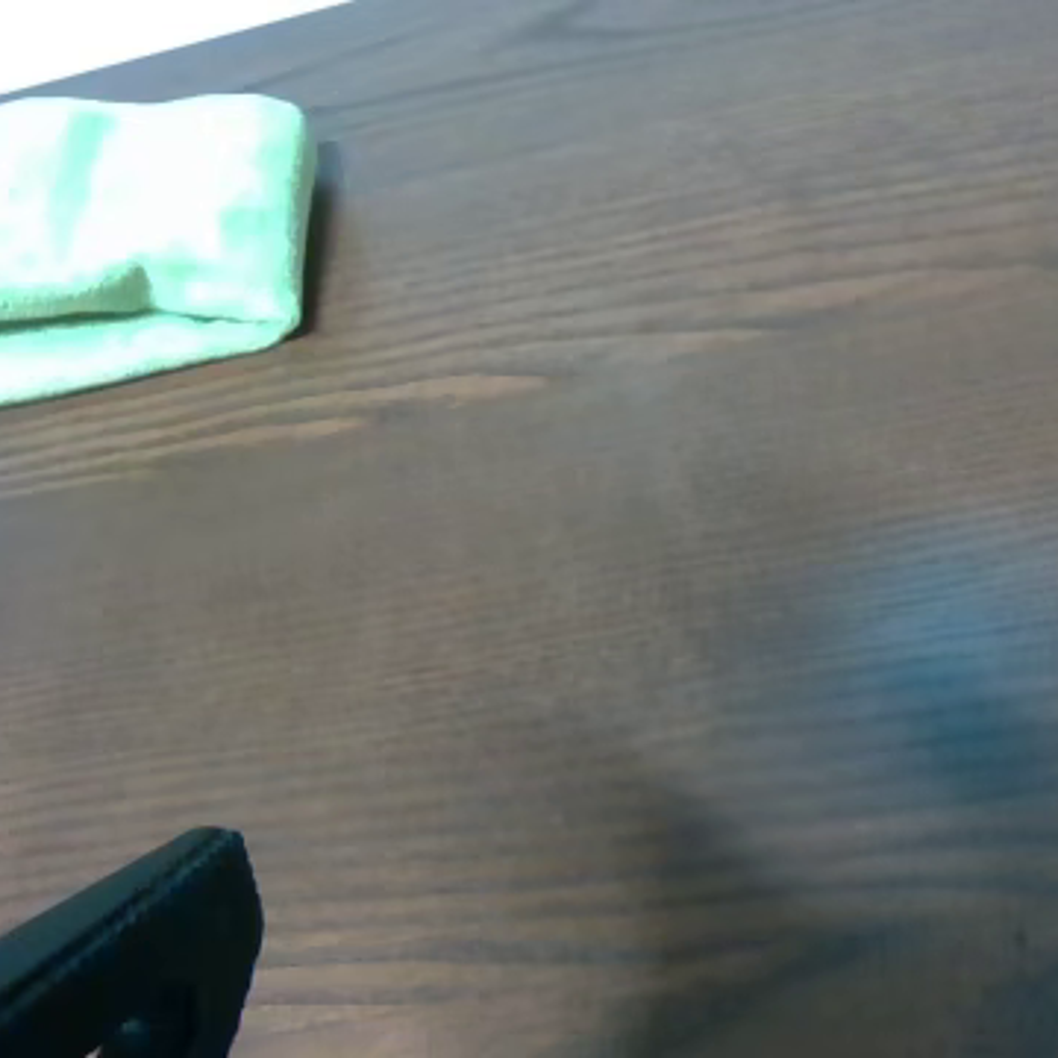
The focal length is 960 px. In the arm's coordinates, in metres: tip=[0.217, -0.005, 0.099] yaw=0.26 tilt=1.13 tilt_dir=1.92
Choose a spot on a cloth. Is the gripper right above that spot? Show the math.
Cloth: pixel (95, 254)
Spot straight below the gripper: below the picture
Gap right in the picture ≈ -0.226 m
Gap up in the picture ≈ 0.255 m
Picture right, in the arm's axes = (cos(yaw), sin(yaw)) = (cos(0.26), sin(0.26)) = (0.966, 0.257)
Picture up, in the arm's axes = (-sin(yaw), cos(yaw)) = (-0.257, 0.966)
Move = gap right × picture right + gap up × picture up = -0.226 × (0.966, 0.257) + 0.255 × (-0.257, 0.966) = (-0.284, 0.188) m
Goal = tip + move = (0.217, -0.005) + (-0.284, 0.188) = (-0.067, 0.183) m
Distance to move = √((-0.284)² + 0.188²) = 0.341 m
Lined up (within 0.02 m)? 0.341 ≥ 0.02, so no
